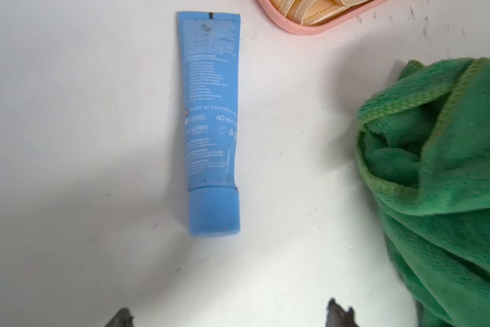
**Quick one: depth of the blue toothpaste tube? I need it in cm. Digits only.**
15.6

**Find the distance between the green cloth and the camera. I need it in cm. Digits only.**
11.5

**Does the blue toothpaste tube measure wider than 1.7 centimetres across? Return a boolean.**
true

